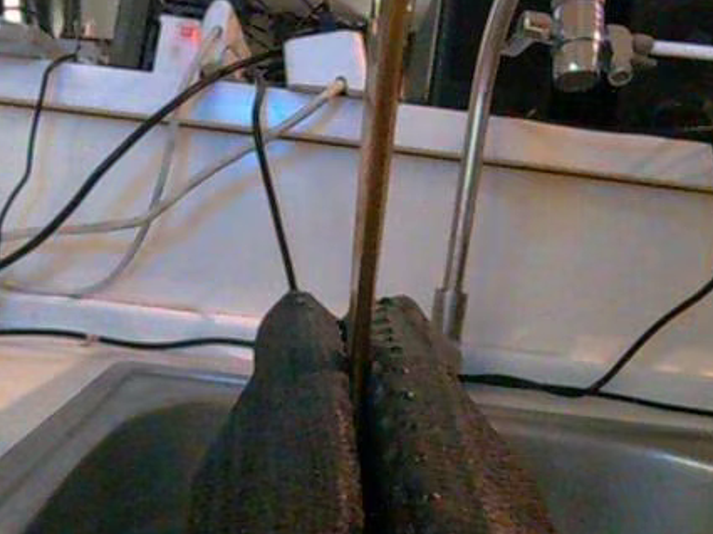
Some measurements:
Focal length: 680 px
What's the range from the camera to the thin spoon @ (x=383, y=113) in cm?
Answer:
7.1 cm
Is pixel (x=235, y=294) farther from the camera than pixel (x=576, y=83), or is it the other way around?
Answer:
Pixel (x=235, y=294)
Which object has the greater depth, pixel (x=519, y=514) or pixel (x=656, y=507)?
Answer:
Pixel (x=656, y=507)
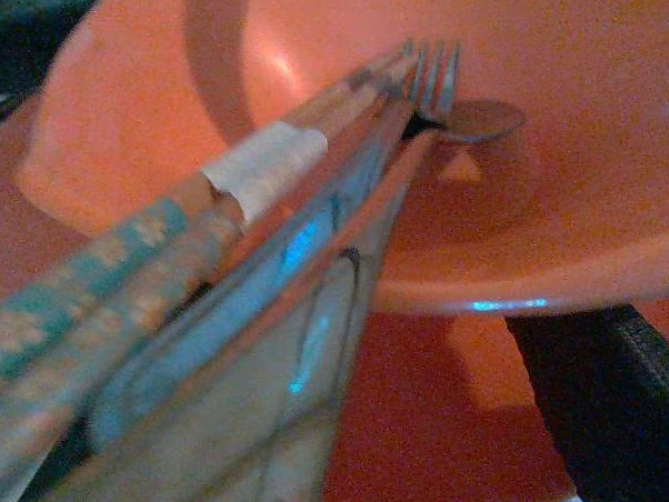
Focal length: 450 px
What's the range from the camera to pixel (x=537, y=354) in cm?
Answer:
7.8 cm
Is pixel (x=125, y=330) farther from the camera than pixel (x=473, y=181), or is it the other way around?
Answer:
Pixel (x=473, y=181)
